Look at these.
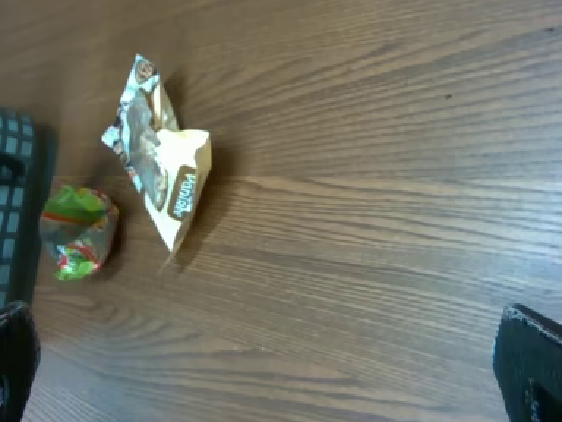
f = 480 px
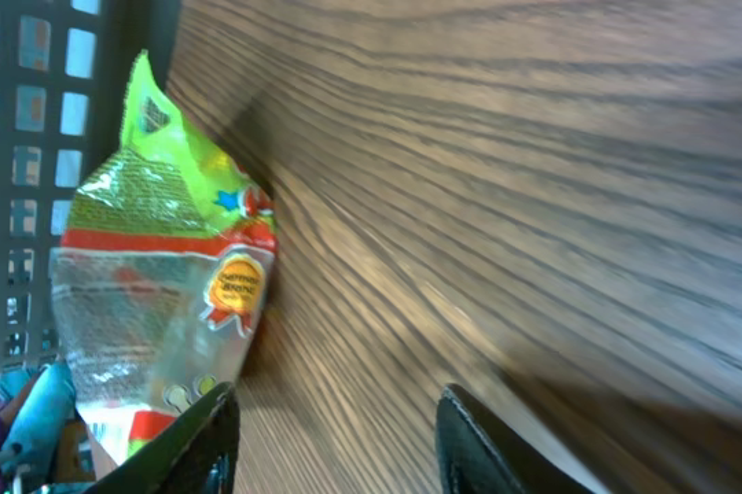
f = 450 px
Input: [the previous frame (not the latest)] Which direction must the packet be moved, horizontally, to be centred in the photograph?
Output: right
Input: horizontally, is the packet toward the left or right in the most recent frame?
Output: left
